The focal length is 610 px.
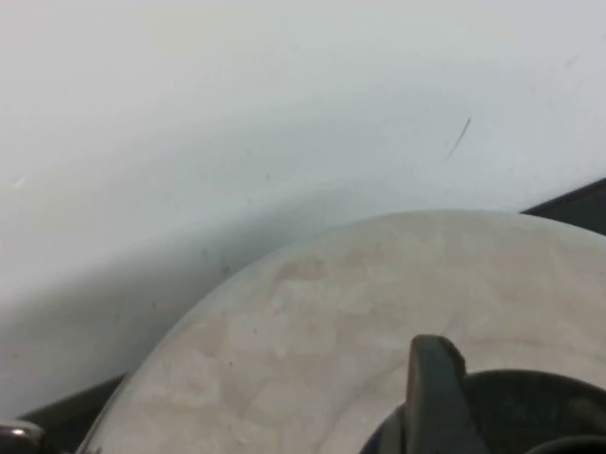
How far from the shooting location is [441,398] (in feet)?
0.287

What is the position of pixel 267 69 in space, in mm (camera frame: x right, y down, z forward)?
(-15, -67, 262)

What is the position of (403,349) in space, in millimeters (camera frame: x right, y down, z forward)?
(30, 36, 182)

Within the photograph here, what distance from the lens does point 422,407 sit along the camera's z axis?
0.086m

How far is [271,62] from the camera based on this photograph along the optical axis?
10.26 inches

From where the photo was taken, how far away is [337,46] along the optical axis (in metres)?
0.269

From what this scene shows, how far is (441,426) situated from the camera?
81 millimetres

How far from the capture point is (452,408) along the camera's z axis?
85mm

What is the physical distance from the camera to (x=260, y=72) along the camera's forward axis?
0.859 ft

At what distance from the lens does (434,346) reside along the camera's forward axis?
0.106m

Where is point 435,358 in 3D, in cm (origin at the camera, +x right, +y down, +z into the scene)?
(2.2, 2.1, 10.1)

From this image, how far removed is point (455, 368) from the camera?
9.8cm
